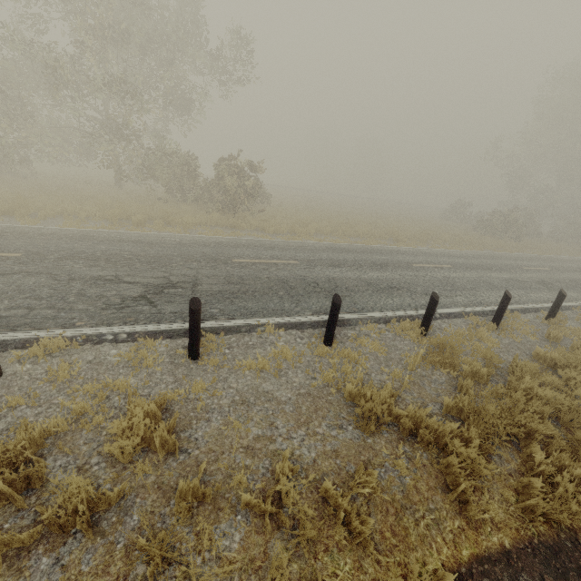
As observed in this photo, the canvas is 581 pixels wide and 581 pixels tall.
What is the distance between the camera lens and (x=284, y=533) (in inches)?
109

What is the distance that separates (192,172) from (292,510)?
58.6ft

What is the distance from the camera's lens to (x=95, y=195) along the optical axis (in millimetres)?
16859

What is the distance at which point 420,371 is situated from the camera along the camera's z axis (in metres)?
5.45

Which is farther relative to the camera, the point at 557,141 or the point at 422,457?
the point at 557,141

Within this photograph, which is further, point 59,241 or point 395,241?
point 395,241

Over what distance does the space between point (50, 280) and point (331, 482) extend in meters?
6.65

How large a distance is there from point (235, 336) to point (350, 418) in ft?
8.47

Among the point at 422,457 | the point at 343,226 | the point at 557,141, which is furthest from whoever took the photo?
the point at 557,141

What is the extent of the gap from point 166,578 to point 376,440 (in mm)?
2631

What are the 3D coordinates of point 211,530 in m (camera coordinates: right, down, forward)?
(-0.69, 2.12, 2.57)

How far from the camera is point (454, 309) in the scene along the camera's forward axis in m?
8.30

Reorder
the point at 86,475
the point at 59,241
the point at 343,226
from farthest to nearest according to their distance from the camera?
the point at 343,226 → the point at 59,241 → the point at 86,475

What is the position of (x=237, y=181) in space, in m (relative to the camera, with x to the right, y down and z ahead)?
(-3.07, -6.33, 16.81)

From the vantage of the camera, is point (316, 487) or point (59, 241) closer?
point (316, 487)

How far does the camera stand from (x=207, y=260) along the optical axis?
345 inches

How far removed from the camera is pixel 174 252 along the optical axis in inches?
354

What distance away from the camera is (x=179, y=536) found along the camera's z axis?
8.47ft

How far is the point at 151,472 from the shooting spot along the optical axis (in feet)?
9.91

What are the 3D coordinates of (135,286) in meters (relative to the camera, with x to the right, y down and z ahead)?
(-3.46, -0.09, 6.49)

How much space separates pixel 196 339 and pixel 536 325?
952 centimetres

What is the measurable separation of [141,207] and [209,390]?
12.9 metres

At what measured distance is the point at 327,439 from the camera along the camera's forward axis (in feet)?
12.3
